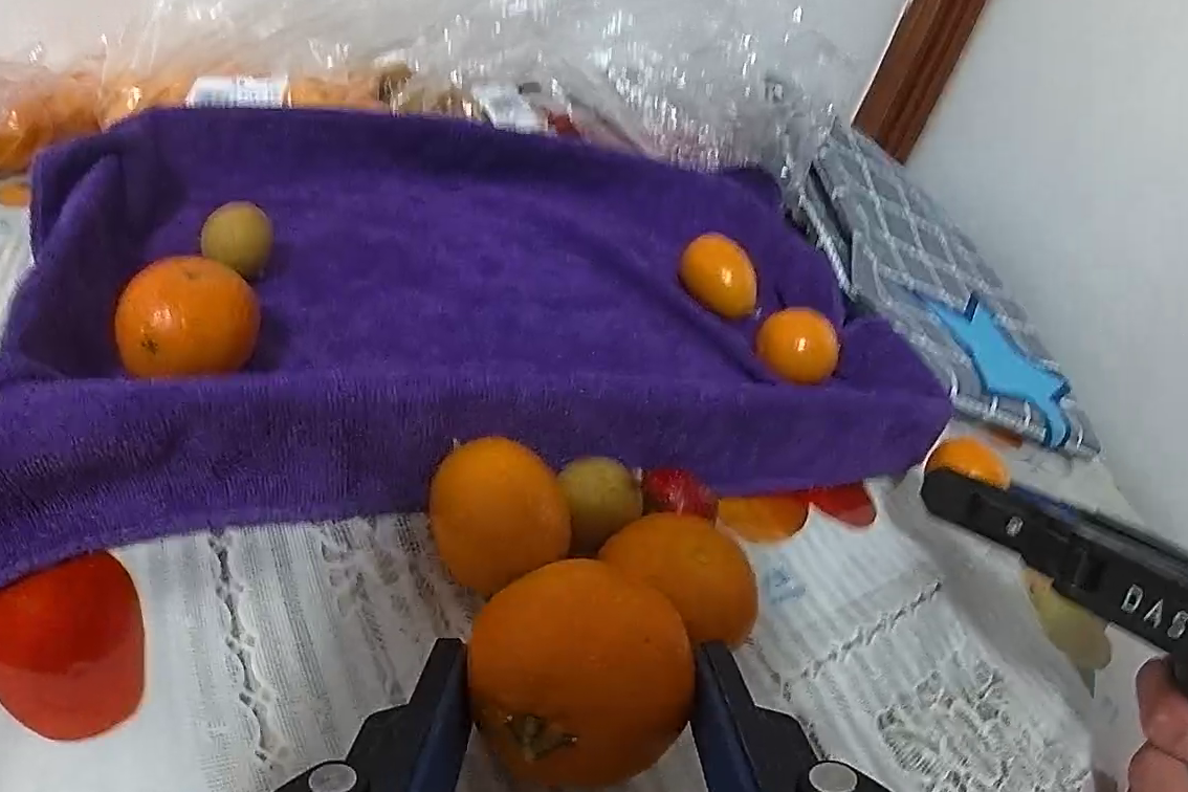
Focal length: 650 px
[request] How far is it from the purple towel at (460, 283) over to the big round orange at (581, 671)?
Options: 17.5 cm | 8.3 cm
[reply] 17.5 cm
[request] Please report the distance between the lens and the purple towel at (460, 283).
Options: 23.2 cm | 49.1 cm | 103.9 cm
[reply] 23.2 cm
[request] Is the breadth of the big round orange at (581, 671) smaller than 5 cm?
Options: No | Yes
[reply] Yes
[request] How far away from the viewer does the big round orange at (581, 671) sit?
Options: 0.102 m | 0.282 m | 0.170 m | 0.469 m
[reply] 0.102 m
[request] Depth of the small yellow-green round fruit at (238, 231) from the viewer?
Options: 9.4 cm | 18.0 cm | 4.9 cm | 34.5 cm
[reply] 18.0 cm
